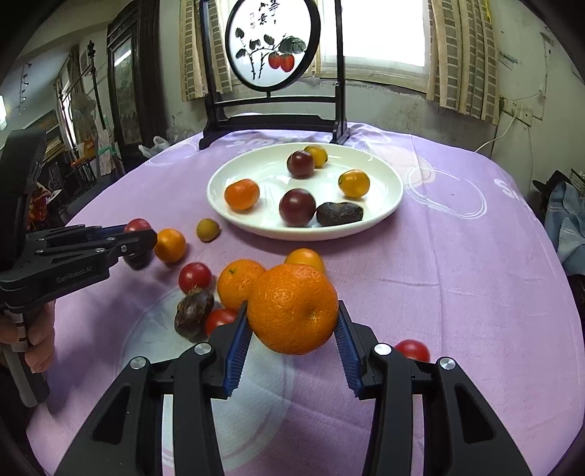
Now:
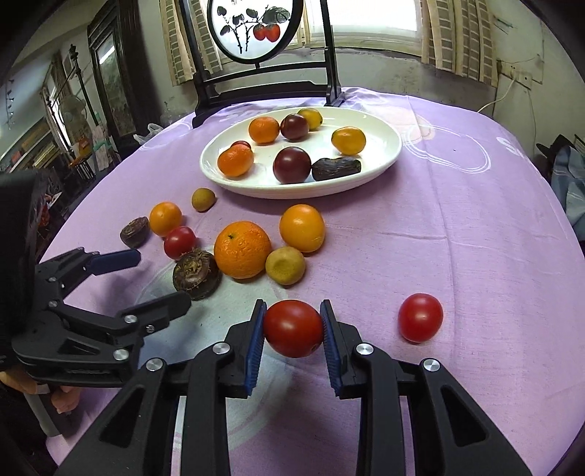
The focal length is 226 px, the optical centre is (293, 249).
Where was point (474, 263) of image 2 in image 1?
[462, 309]
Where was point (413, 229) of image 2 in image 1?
[408, 275]
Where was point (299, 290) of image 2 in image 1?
hidden
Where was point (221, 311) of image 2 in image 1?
hidden
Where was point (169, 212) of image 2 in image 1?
[174, 240]
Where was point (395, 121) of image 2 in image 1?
[397, 163]
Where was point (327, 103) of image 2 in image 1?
[333, 140]
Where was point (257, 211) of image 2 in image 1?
[260, 248]
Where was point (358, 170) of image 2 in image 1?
[361, 217]
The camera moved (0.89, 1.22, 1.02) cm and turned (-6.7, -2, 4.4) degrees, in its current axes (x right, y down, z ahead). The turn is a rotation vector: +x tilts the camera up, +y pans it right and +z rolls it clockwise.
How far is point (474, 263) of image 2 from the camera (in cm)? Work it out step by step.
In image 1: (462, 309)
Lens distortion: too large to triangulate
Depth by eye ≈ 14.6 cm
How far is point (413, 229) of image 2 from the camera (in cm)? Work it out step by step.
In image 1: (408, 275)
Lens distortion: too large to triangulate
Depth by eye ≈ 18.0 cm
